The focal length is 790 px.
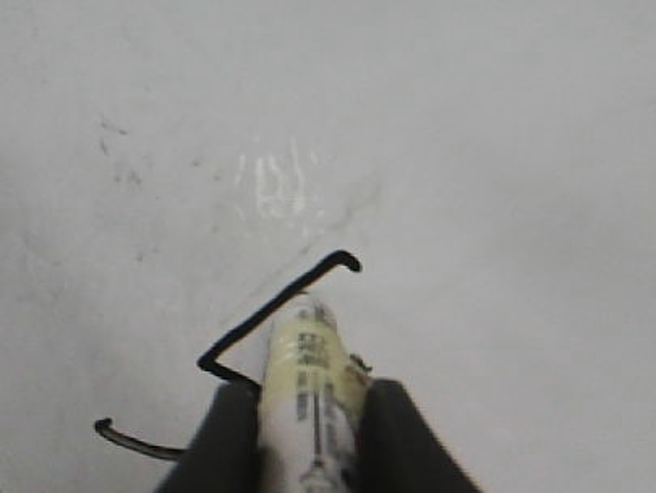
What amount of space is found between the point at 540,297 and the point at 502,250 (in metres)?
0.015

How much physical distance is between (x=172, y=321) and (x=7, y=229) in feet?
0.241

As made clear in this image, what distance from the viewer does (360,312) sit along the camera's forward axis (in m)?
0.212

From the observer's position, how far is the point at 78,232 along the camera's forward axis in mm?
252

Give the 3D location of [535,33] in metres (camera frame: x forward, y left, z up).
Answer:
(0.212, -0.055, 0.057)

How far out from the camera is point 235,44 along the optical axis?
9.78 inches

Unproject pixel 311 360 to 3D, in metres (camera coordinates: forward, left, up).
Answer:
(0.129, 0.003, -0.019)

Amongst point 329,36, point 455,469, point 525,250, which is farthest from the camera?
point 329,36

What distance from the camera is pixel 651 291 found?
186mm

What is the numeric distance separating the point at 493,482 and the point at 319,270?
0.232 ft

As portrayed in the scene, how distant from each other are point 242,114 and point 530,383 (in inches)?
4.55

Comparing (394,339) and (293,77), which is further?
(293,77)

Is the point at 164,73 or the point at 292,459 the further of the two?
the point at 164,73

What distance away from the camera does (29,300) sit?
253 millimetres

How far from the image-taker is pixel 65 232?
254 millimetres

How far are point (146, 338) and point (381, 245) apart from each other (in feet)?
0.249

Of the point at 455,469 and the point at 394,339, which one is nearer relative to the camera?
the point at 455,469

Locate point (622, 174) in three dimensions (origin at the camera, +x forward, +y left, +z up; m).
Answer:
(0.195, -0.072, 0.018)

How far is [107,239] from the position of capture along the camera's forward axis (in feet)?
0.812

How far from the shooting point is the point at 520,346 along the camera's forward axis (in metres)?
0.195

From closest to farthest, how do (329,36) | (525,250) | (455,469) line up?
1. (455,469)
2. (525,250)
3. (329,36)

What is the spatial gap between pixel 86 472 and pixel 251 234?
0.083 metres

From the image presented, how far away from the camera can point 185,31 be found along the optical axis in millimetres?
257
